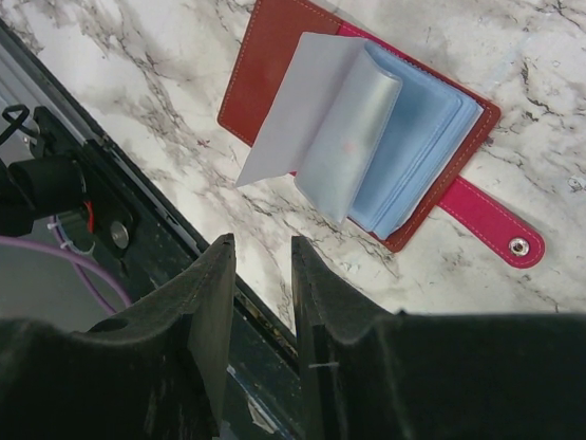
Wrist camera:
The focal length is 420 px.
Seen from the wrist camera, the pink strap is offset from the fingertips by 12.5 centimetres right.
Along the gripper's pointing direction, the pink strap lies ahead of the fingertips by 3.6 centimetres.
